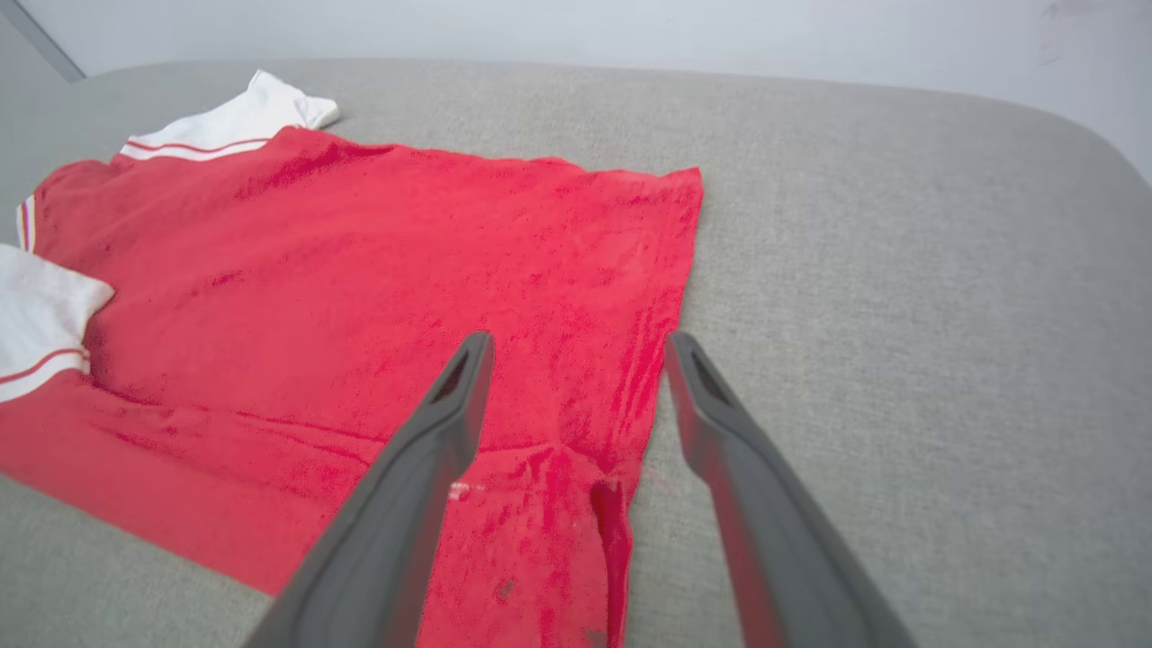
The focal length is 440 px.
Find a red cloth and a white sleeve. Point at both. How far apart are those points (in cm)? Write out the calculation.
Red cloth: at (306, 259), depth ≈ 24.9 cm
White sleeve: at (229, 129), depth ≈ 35.2 cm
Gap in the image plane ≈ 17.8 cm
Depth gap = 35.2 − 24.9 = 10.3 cm
Straight-line distance = √(gap in the image plane² + depth gap²) = √(17.8² + 10.3²) = 20.6 cm
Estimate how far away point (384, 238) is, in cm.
25.3
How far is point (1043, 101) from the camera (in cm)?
43.1
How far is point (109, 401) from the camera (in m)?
0.210
